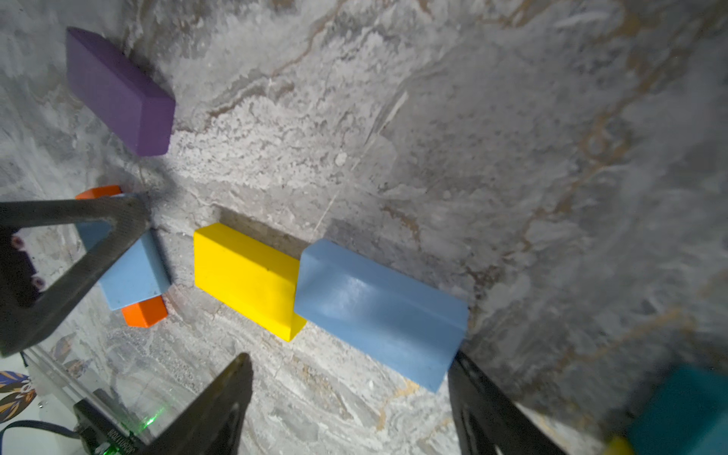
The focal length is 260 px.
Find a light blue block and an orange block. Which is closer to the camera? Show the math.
Light blue block: at (395, 318), depth ≈ 8.3 cm
Orange block: at (145, 313), depth ≈ 16.7 cm
Comparison: 8.3 < 16.7
Closer to the camera: light blue block
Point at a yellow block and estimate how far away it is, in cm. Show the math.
Location: (246, 273)
Endpoints: (231, 308), (269, 246)
Size in the image = √((269 - 231)² + (308 - 246)²) = 73 px
Physical size ≈ 3.2 cm
Distance from the camera = focal length × physical size / size in the image = 260 × 3.2 / 73 = 11.4 cm
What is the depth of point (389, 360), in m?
0.087
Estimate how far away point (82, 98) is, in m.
0.126
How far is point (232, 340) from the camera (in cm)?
15.2
